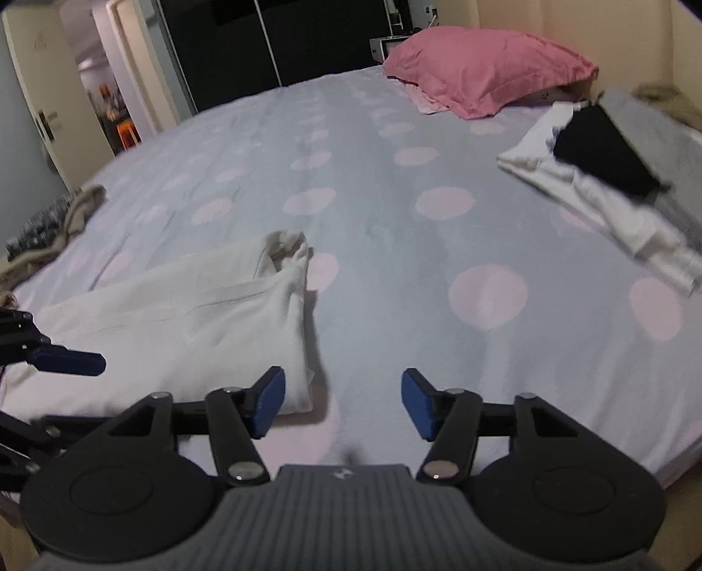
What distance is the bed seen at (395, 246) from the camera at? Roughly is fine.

The bed seen at (395, 246) has a depth from the camera of 0.34 m.

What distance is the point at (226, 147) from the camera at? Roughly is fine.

The point at (226, 147) has a depth from the camera of 0.78 m.

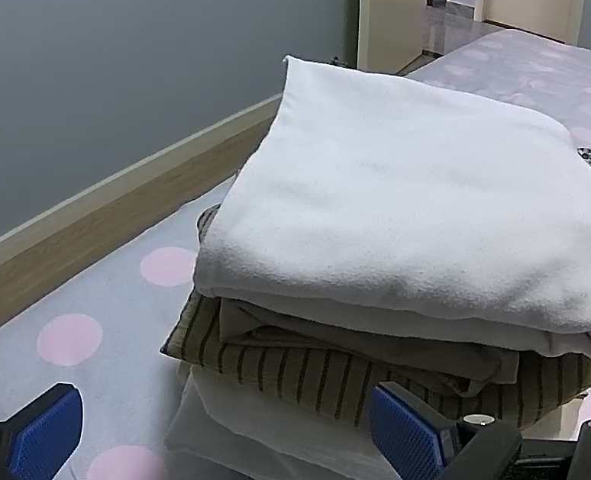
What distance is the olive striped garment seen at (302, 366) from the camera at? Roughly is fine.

The olive striped garment seen at (302, 366) has a depth from the camera of 0.28 m.

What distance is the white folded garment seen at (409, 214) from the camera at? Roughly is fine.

The white folded garment seen at (409, 214) has a depth from the camera of 0.23 m.

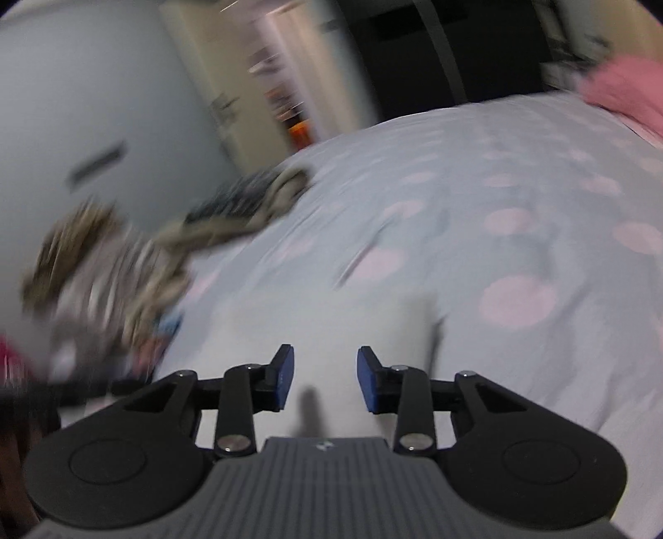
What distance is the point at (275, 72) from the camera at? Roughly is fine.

The point at (275, 72) has a depth from the camera of 3.74 m.

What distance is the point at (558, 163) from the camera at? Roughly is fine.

The point at (558, 163) has a depth from the camera of 0.42 m.

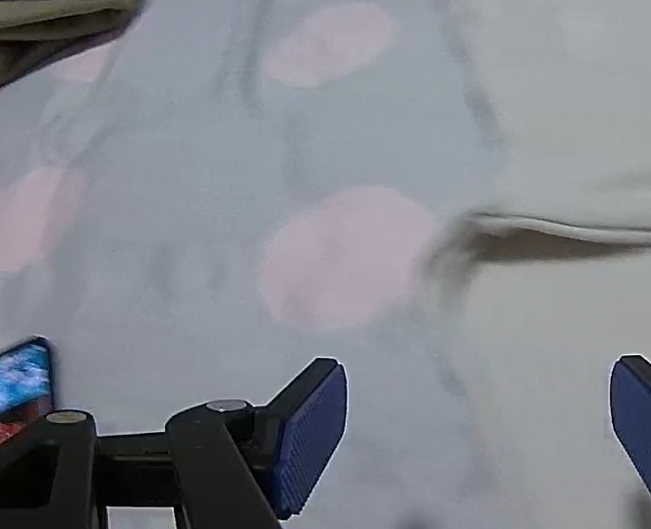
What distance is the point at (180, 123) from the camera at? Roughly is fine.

The point at (180, 123) has a depth from the camera of 0.37 m.

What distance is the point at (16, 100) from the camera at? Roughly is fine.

The point at (16, 100) has a depth from the camera of 0.44 m.

